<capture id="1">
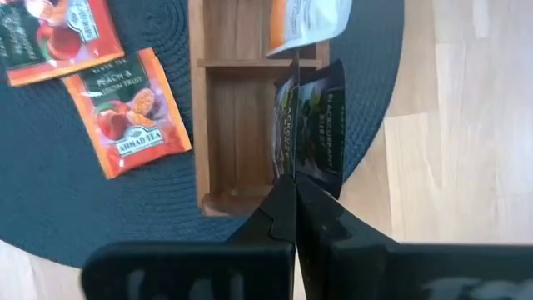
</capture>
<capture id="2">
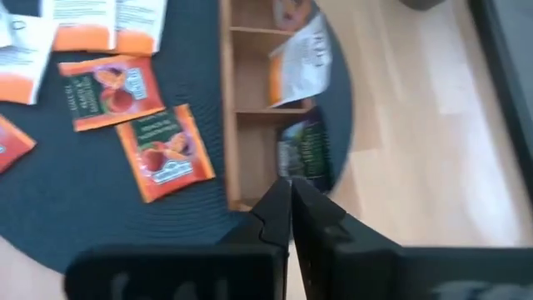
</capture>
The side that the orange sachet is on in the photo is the left.
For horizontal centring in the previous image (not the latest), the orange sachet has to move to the right.
